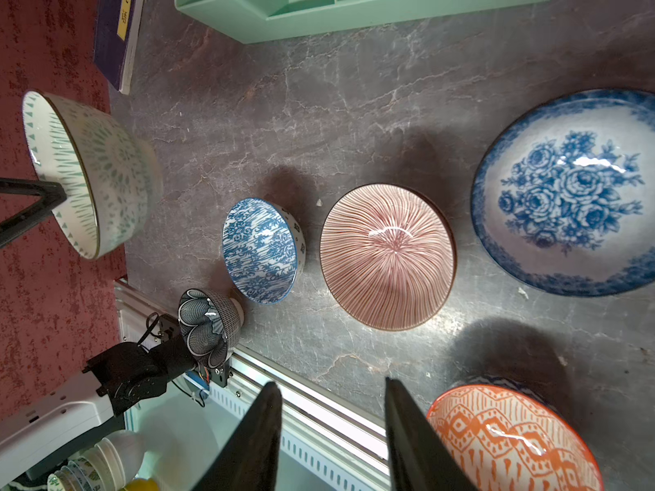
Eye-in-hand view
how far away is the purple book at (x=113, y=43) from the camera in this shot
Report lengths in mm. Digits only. 481
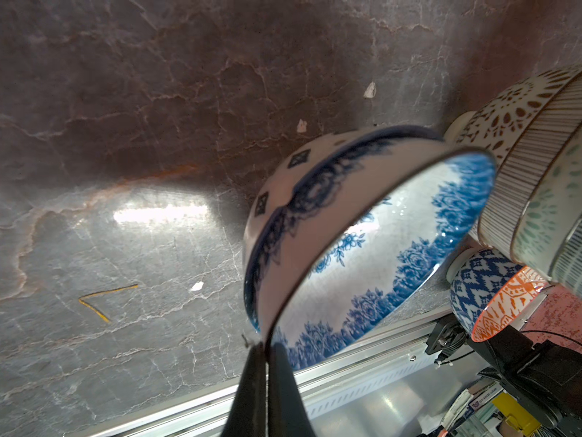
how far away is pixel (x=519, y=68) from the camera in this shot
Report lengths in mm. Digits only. 207
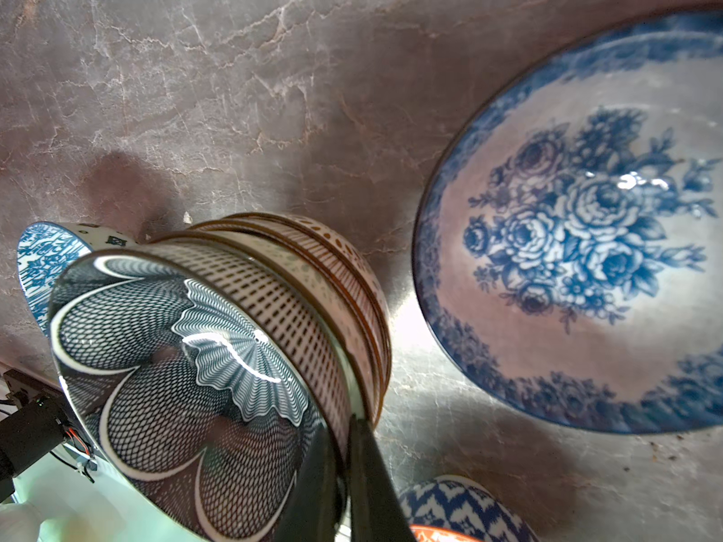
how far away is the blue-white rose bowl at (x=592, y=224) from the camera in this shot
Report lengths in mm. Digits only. 137
